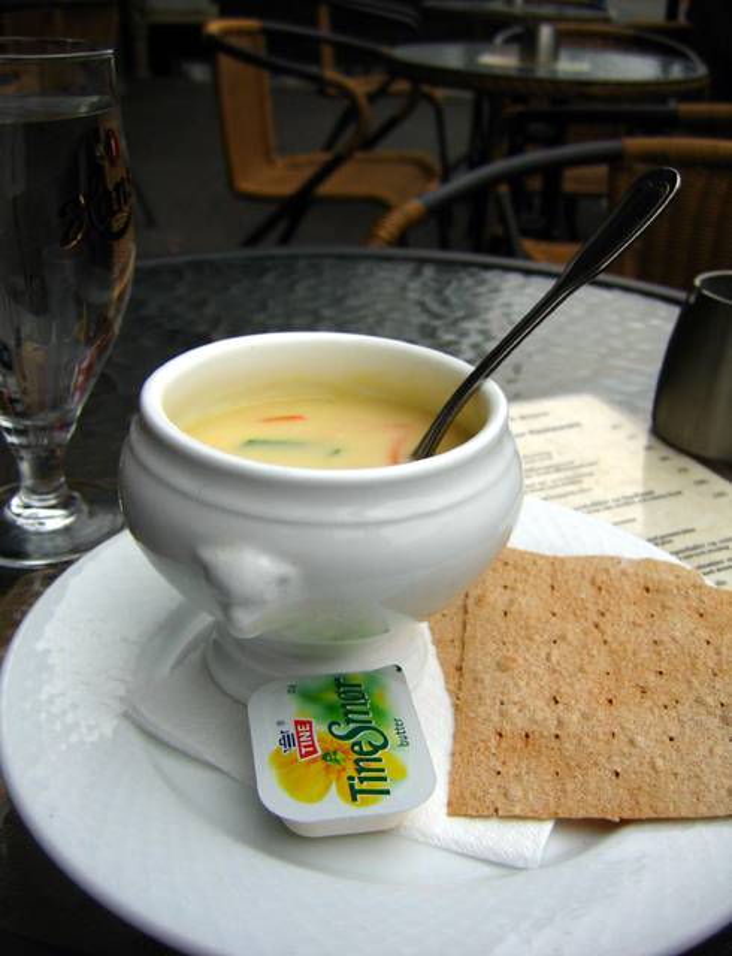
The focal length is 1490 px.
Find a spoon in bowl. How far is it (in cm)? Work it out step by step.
Location: (566, 283)
Endpoints: (411, 459), (674, 169)
Apparent size = sqrt((674 - 411)^2 + (459 - 169)^2) = 391 px
Real size: about 12.3 cm
Depth = focal length * real size / apparent size = 1490 * 12.3 / 391 = 46.9 cm
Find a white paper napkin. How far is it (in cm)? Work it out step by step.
Location: (229, 752)
Endpoints: (130, 689), (549, 832)
Apparent size = sqrt((549 - 130)^2 + (832 - 689)^2) = 443 px
Real size: about 12.6 cm
Depth = focal length * real size / apparent size = 1490 * 12.6 / 443 = 42.4 cm
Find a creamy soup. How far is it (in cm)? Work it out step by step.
Location: (318, 429)
Endpoints: (181, 426), (468, 435)
Apparent size = sqrt((468 - 181)^2 + (435 - 426)^2) = 287 px
Real size: about 9.0 cm
Depth = focal length * real size / apparent size = 1490 * 9.0 / 287 = 46.7 cm
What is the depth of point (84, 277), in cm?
52.0
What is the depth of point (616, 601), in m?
0.476
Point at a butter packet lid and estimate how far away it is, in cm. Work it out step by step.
Location: (339, 752)
Endpoints: (251, 734), (433, 771)
Apparent size = sqrt((433 - 251)^2 + (771 - 734)^2) = 186 px
Real size: about 5.1 cm
Depth = focal length * real size / apparent size = 1490 * 5.1 / 186 = 40.9 cm
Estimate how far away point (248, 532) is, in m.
0.394
